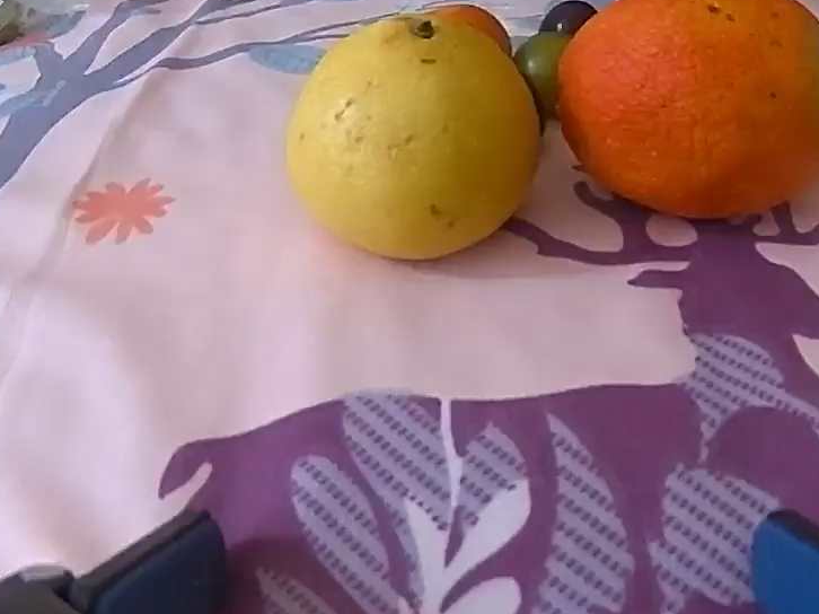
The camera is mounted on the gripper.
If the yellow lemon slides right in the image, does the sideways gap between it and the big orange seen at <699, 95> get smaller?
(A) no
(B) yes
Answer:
B
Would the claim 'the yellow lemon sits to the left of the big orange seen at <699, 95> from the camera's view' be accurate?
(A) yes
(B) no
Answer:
A
